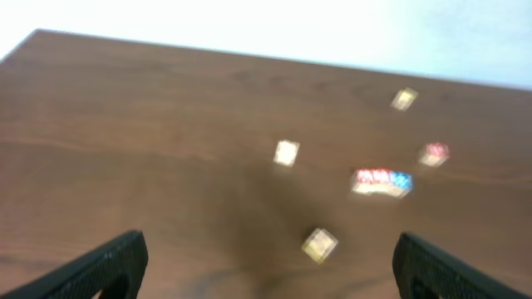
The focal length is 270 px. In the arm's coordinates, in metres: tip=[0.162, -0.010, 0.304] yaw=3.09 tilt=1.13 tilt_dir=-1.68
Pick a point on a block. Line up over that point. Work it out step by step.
Block: at (287, 146)
Spot straight below the gripper: below the image
Gap right in the image ≈ 0.071 m
Gap up in the image ≈ 0.282 m
Image right, in the arm's axes = (cos(yaw), sin(yaw)) = (cos(3.09), sin(3.09)) = (-0.999, 0.052)
Image up, in the arm's axes = (-sin(yaw), cos(yaw)) = (-0.052, -0.999)
Move = gap right · image right + gap up · image up = 0.071 · (-0.999, 0.052) + 0.282 · (-0.052, -0.999) = (-0.086, -0.278) m
Target = tip + move = (0.162, -0.010) + (-0.086, -0.278) = (0.076, -0.288) m
Length of the move = √((-0.086)² + (-0.278)²) = 0.291 m
Lined up before the move (within 0.02 m)? 0.291 ≥ 0.02, so no
